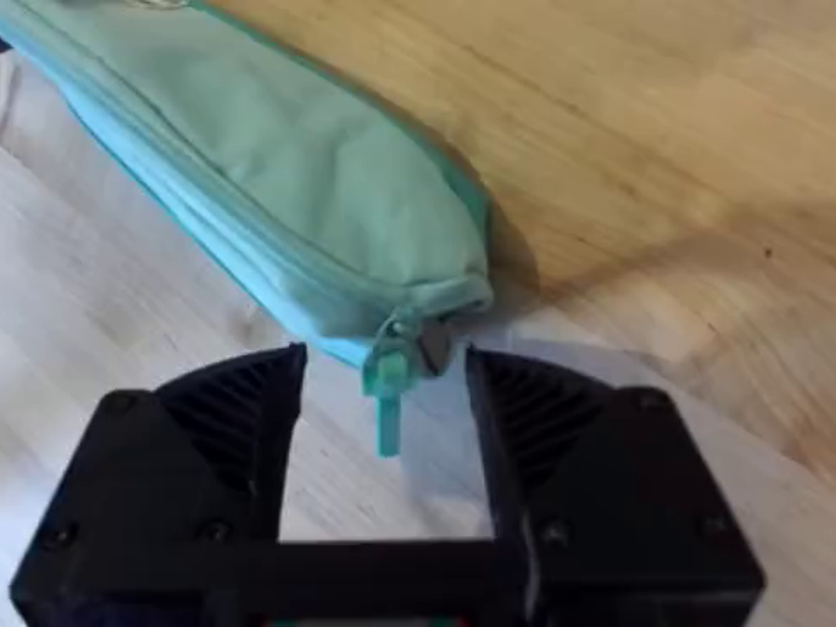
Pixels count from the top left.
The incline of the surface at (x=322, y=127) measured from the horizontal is 65°.
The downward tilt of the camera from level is 67°.
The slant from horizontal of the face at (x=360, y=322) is 45°.
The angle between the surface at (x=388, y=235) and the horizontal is 46°.
